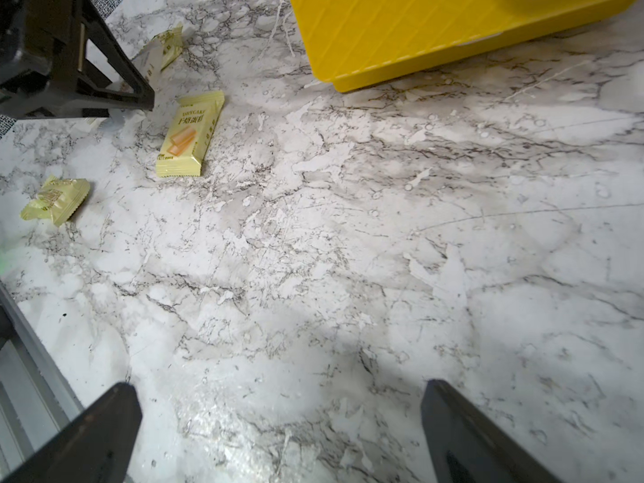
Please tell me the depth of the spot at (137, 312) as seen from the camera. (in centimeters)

Around 22.0 centimeters

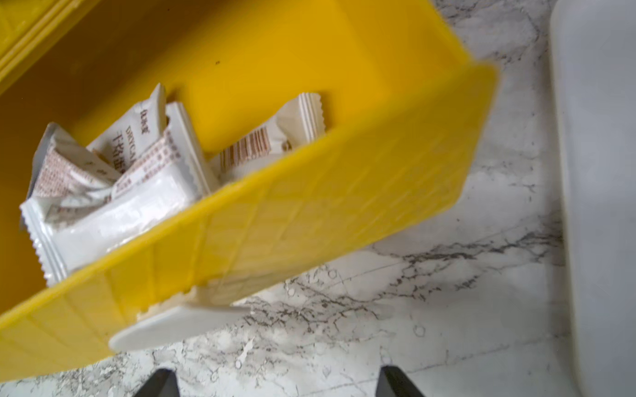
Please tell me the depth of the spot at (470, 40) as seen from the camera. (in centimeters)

Around 21.4 centimeters

